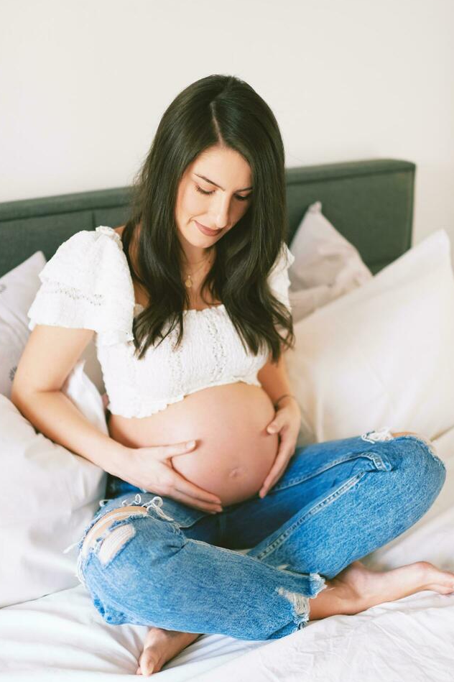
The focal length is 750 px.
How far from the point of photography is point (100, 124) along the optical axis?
1.68m

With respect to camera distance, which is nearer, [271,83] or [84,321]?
[84,321]

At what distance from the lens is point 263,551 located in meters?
1.26

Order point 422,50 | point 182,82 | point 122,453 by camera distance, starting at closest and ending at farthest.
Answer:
point 122,453 < point 182,82 < point 422,50

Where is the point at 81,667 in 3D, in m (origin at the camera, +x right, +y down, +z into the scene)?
(-0.21, 0.46, 1.05)

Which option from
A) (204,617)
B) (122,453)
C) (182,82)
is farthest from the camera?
(182,82)

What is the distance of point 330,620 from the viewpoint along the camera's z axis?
3.76ft

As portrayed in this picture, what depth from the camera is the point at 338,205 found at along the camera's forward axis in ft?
6.86

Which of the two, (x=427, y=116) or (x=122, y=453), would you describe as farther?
(x=427, y=116)

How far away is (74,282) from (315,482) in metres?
0.56

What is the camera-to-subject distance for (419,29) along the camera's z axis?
231cm

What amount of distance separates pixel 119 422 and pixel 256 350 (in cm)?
28

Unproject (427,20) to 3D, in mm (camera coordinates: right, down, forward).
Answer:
(624, -996, 2328)

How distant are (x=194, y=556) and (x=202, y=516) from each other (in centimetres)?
22

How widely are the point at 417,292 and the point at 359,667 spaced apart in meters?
0.97

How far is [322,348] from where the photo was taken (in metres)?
1.70

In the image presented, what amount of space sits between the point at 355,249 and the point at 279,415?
775mm

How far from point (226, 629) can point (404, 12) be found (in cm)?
190

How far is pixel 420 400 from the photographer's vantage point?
169 centimetres

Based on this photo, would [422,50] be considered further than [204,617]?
Yes

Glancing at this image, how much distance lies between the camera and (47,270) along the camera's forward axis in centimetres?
124

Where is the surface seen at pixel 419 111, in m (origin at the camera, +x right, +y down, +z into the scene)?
(0.62, -0.74, 2.42)

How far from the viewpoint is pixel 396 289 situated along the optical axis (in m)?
1.79
